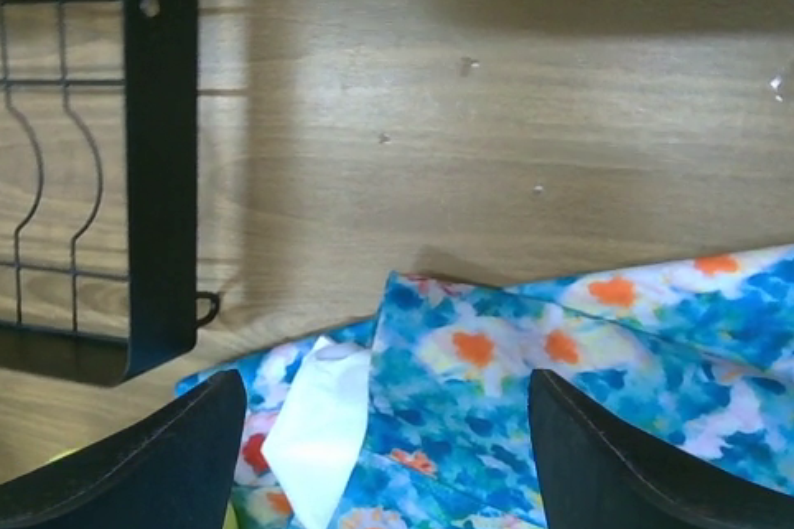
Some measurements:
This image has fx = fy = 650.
- tool tip to the floral cloth seen at 779,363: 7 in
